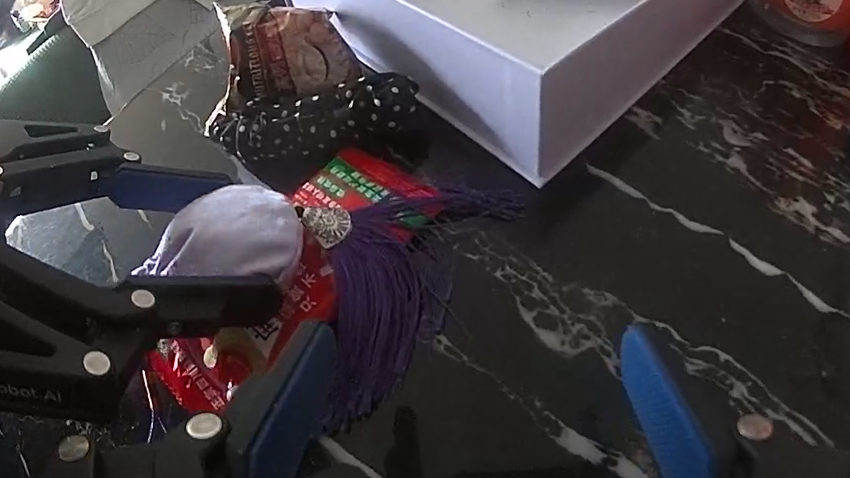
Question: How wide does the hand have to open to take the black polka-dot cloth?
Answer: Somewhere near 0.027 metres.

